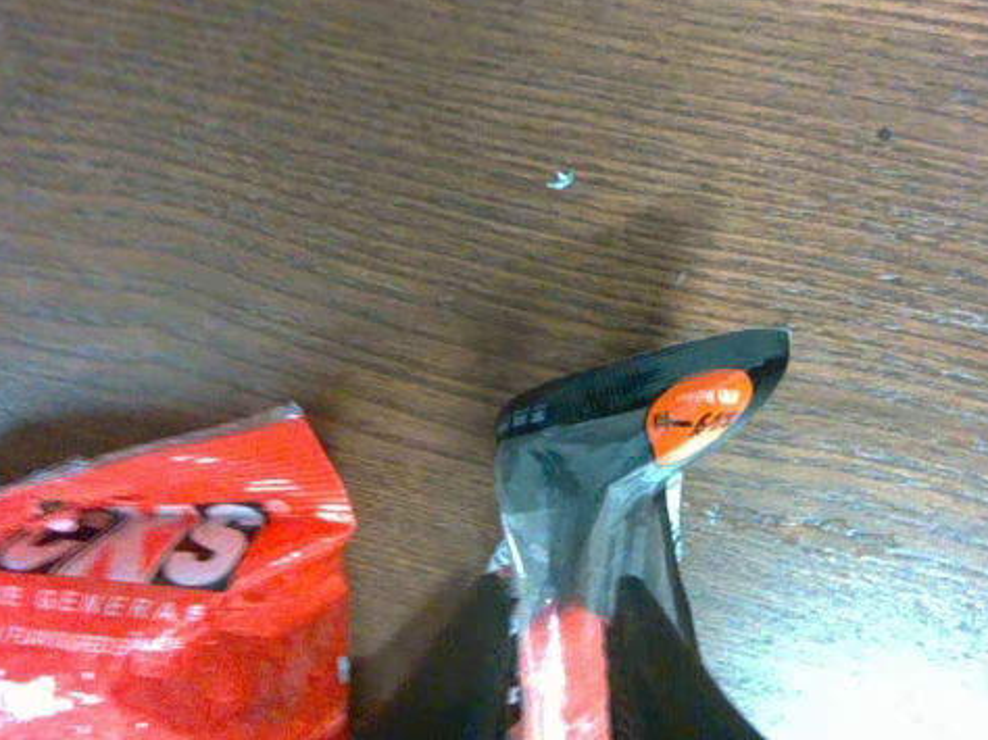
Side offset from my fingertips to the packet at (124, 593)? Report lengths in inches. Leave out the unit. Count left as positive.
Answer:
3.0
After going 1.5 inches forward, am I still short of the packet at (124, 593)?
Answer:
no
